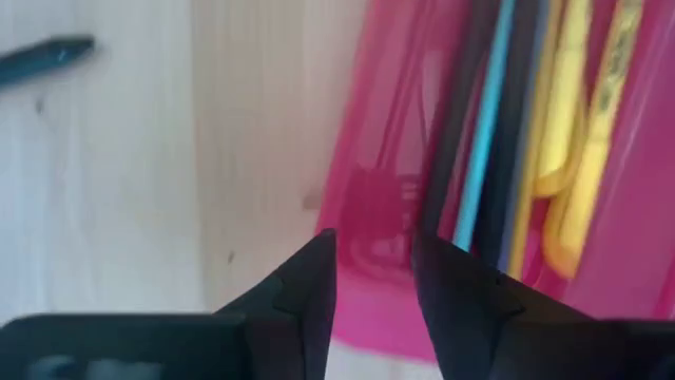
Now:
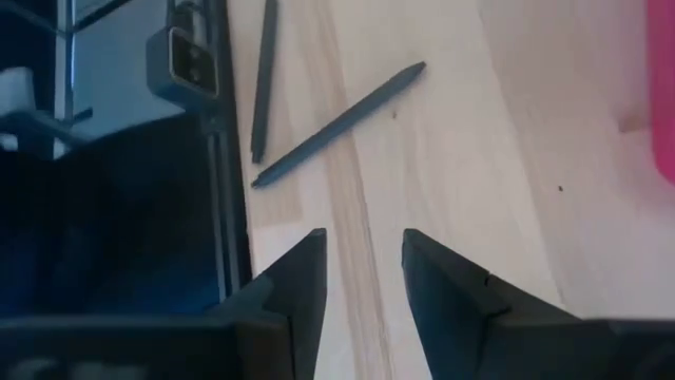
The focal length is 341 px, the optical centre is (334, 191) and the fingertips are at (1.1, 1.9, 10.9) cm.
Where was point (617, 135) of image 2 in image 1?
[300, 211]
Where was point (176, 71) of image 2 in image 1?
out of view
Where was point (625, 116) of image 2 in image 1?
[309, 194]
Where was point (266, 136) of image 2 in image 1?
out of view
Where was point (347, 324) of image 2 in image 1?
out of view
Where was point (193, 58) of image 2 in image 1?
out of view
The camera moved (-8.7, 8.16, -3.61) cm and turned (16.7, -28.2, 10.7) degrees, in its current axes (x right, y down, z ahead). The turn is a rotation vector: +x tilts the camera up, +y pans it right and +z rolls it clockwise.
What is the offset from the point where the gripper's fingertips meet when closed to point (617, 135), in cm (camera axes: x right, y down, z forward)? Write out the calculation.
In image 1: (300, 211)
Lens distortion: small
With the camera's turn undone = (300, 211) rotated by (-16.7, 28.2, -10.7) degrees = (495, 313)
Disparity in y = 313 − 135 = 178 px
Pixels from centre = 313 − 191 = 122 px
Depth = (focal length × move down − pixels from centre × move ahead) ÷ disparity = (341 × 8.16 − 122 × (-3.61)) ÷ 178 = (2782.56 − (-440.42)) ÷ 178 = 3222.98 ÷ 178 = 18.1 cm
Right of the camera ≈ 15.2 cm
Down from the camera ≈ -3.0 cm
Offset = (right, down, depth) − fingertips = (15.2, -3.0, 18.1) − (1.1, 1.9, 10.9) = (14.1, -4.9, 7.2) cm
Between the fingers? no
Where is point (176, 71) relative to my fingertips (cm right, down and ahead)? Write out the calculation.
In image 1: out of view, so can't triangulate
Depth ≈ 23.7 cm
Right of the camera = (x − centre x) × depth ÷ focal length = (176 − 334) × 23.7 ÷ 341 = -11.0 cm
Down from the camera = (y − centre y) × depth ÷ focal length = (71 − 191) × 23.7 ÷ 341 = -8.3 cm
Offset = (right, down, depth) − fingertips = (-11.0, -8.3, 23.7) − (1.1, 1.9, 10.9) = (-12.1, -10.2, 12.8) cm
Between the fingers? no
